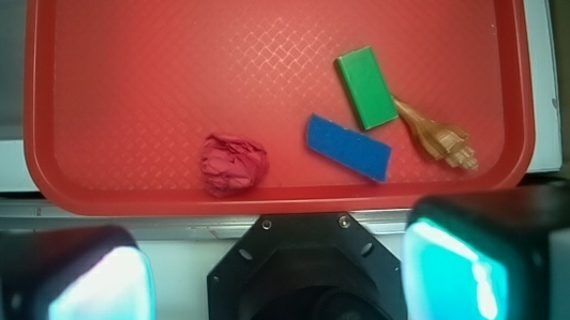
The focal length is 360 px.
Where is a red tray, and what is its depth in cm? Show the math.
Location: (169, 0)
Opposite edges: (27, 39), (526, 39)
Apparent size = 526 − 27 = 499 px
True size ≈ 41.7 cm
Distance = focal length × true size / apparent size = 360 × 41.7 / 499 = 30.1 cm
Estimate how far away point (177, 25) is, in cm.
29.7
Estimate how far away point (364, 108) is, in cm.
28.1
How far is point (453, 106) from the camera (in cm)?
29.6
